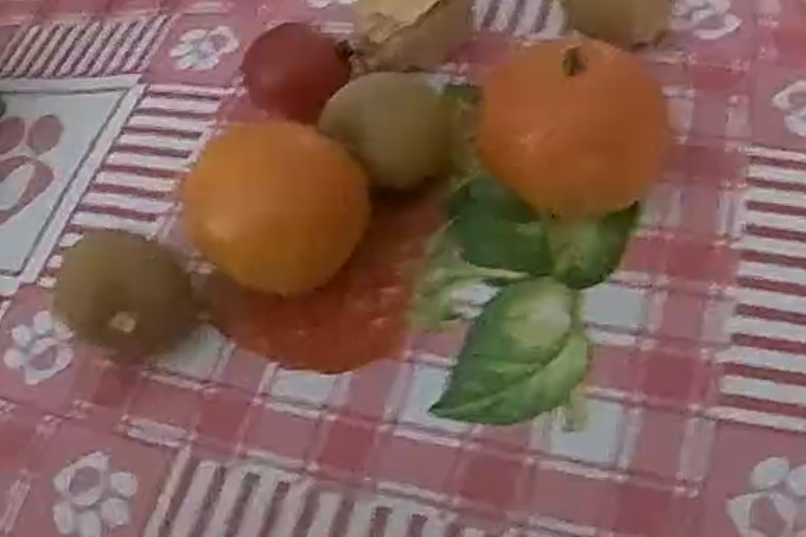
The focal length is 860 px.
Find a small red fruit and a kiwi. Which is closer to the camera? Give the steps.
Small red fruit: at (291, 70), depth ≈ 18.6 cm
Kiwi: at (121, 290), depth ≈ 16.0 cm
Compare the depths: 16.0 < 18.6
Answer: kiwi
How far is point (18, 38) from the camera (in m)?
0.251
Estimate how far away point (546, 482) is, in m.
0.143
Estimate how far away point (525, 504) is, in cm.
14.2
